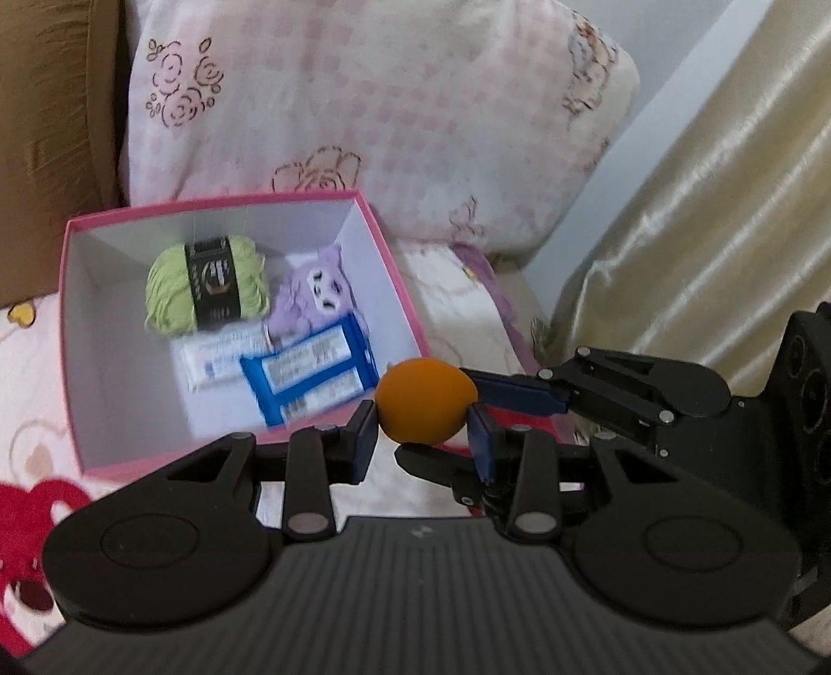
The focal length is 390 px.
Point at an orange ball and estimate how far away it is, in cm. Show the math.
Position in the image: (422, 397)
Edges: (402, 443), (443, 361)
Size in the image = sqrt((443 - 402)^2 + (443 - 361)^2) = 92 px
Physical size ≈ 3.6 cm
Depth = focal length * physical size / size in the image = 390 * 3.6 / 92 = 15.3 cm
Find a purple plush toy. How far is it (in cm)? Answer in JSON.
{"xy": [316, 294], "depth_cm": 38.4}
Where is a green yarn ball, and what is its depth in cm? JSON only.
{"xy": [169, 301], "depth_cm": 28.6}
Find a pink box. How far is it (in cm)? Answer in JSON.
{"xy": [134, 413], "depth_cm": 28.4}
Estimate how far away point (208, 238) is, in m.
0.33
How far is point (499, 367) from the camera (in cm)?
49.1
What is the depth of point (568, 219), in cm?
93.0
